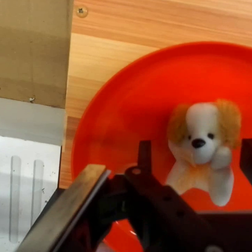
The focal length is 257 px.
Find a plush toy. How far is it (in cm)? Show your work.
Position in the image: (201, 151)
Endpoints: (201, 189), (205, 102)
Size in pixels = √((205 − 201)² + (189 − 102)²) = 87 px
Real size ≈ 6.5 cm
Depth = focal length × real size / size in pixels = 257 × 6.5 / 87 = 19.2 cm
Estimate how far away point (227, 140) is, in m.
0.184
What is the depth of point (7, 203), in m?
0.220
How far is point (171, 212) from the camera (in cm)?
8.7
